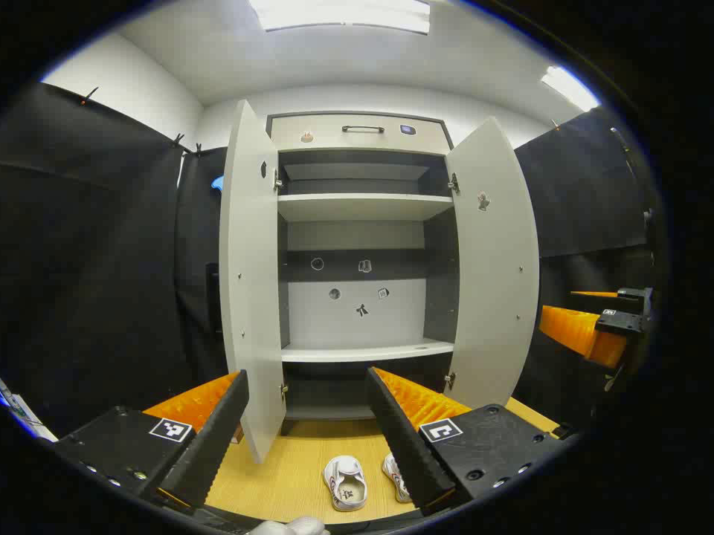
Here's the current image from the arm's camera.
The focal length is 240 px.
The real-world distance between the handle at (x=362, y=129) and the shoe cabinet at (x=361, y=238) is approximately 37 cm.
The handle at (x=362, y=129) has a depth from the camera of 51 cm.
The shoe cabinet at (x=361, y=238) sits 74 cm from the camera.
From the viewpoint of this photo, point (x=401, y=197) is 49 cm away.
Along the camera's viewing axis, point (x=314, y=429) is 53 cm out.
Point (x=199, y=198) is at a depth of 84 cm.
